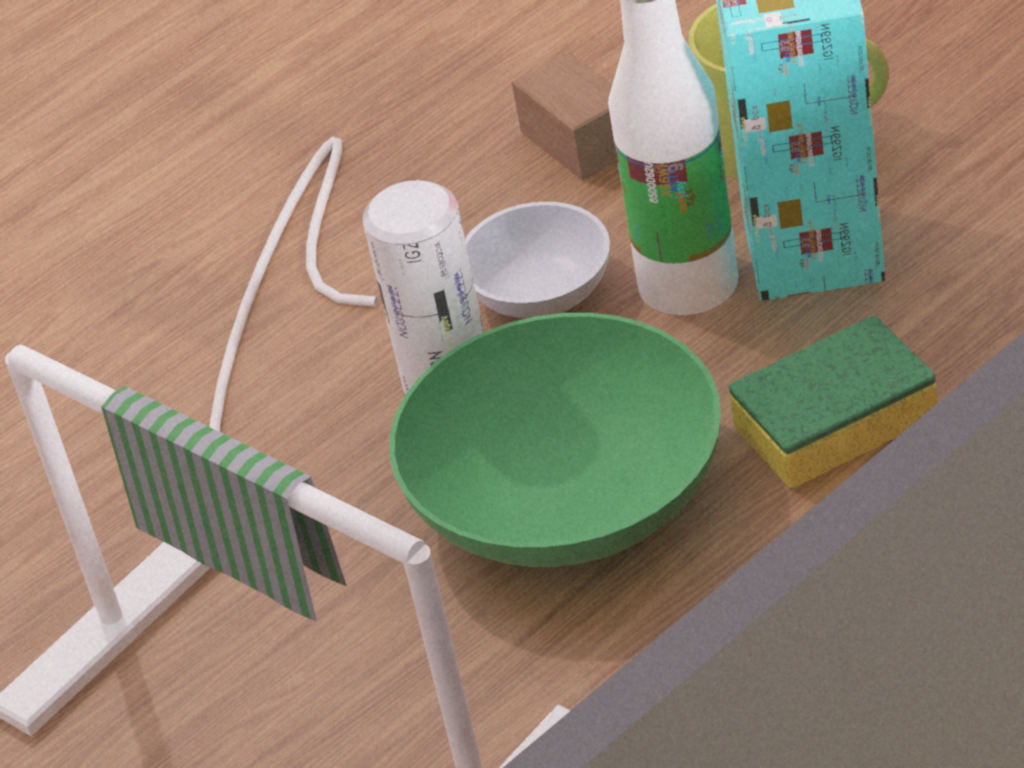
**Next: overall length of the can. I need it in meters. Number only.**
0.1

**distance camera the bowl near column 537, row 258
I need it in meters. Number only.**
1.8

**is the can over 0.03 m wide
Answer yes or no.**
yes

